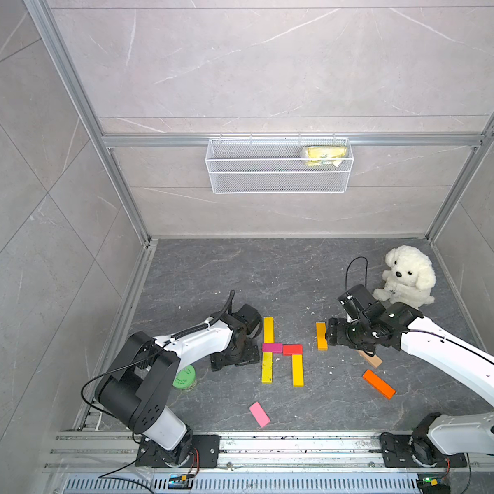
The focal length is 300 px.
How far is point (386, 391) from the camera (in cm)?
84.1
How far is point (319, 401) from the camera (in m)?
0.832
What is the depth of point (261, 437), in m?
0.783
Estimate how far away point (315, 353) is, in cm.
92.0
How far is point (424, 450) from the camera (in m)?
0.649
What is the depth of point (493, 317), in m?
0.953
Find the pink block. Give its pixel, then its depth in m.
(255, 409), 0.809 m
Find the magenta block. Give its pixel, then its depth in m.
(276, 347), 0.926 m
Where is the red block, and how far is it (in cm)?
(288, 350), 91.9 cm
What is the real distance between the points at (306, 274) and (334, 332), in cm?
39.1
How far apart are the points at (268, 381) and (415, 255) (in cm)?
57.0
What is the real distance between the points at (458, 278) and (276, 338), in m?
0.725
